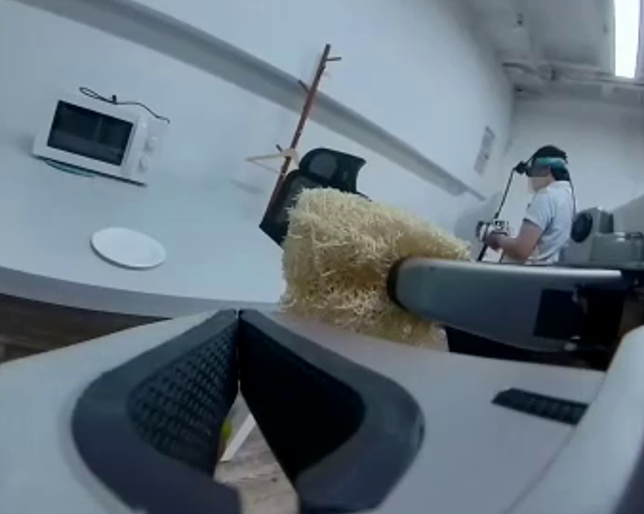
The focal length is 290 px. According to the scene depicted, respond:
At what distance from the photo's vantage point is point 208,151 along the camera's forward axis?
4.617ft

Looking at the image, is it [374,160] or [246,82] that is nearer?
[246,82]

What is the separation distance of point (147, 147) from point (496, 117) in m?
4.004

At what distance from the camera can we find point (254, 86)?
1.392m

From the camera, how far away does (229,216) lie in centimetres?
102.2

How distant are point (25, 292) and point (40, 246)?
0.285 ft

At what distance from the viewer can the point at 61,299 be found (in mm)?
348

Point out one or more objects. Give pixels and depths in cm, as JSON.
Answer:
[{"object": "plate", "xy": [132, 246], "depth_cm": 50.0}]

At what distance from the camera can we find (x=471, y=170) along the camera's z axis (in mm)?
3315

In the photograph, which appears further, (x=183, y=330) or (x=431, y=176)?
(x=431, y=176)

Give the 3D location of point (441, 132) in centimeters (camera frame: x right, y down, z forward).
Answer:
(115.9, -108.3, 255.2)

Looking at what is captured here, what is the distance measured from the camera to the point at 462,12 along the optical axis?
6.958ft

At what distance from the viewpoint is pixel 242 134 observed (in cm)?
148.9

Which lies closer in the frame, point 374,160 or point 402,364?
point 402,364

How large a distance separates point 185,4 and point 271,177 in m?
1.126

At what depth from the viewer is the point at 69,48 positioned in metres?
0.715

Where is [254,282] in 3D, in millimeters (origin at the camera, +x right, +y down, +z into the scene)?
(-147, 61, 646)

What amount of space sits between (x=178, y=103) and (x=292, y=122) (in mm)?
737
